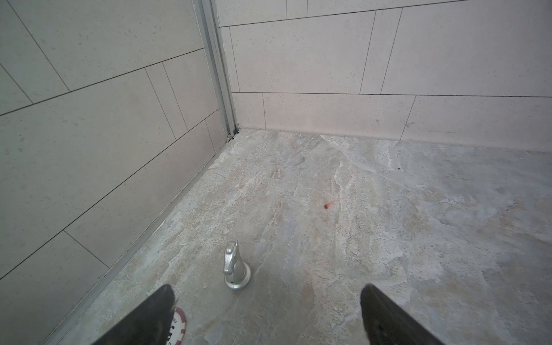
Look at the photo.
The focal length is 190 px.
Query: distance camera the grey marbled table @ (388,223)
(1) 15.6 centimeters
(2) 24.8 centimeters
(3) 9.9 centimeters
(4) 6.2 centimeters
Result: (2) 24.8 centimeters
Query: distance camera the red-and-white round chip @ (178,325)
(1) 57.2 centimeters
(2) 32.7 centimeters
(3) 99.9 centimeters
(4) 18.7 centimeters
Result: (4) 18.7 centimeters
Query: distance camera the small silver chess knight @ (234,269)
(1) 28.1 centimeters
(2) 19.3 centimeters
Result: (2) 19.3 centimeters
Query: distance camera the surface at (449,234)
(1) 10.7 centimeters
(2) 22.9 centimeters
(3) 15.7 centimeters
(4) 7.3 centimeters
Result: (2) 22.9 centimeters
